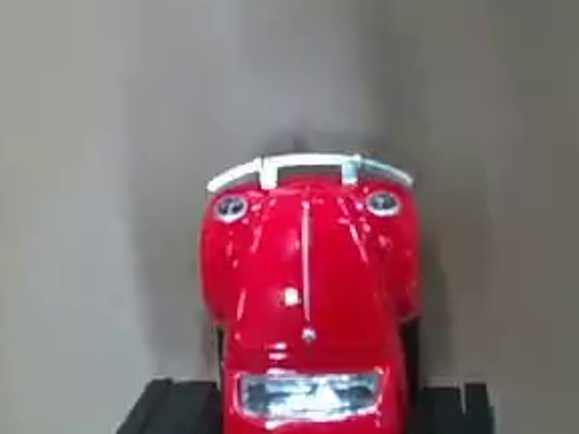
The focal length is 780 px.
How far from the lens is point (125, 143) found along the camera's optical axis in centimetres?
18.6

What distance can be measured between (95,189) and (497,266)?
96 mm

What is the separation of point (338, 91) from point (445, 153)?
2.8 cm

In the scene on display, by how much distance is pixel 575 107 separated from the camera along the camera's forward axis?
0.542 feet

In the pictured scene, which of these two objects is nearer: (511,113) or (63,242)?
(511,113)

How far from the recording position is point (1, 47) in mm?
188

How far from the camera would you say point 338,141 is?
17.6 centimetres

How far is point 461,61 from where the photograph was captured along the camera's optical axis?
0.168 metres

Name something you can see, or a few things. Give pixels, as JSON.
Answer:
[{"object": "red toy car", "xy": [306, 388]}]

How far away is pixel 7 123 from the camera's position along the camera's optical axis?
19.1cm

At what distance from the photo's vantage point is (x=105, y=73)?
184 millimetres

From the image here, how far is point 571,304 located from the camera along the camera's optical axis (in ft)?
0.564

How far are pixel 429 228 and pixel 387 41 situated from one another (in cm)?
4.3

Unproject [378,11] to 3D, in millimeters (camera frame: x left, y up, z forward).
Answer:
(-20, 46, 170)

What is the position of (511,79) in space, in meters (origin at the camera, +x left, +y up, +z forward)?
(-0.049, 0.030, 0.167)

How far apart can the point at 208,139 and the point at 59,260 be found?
0.156ft
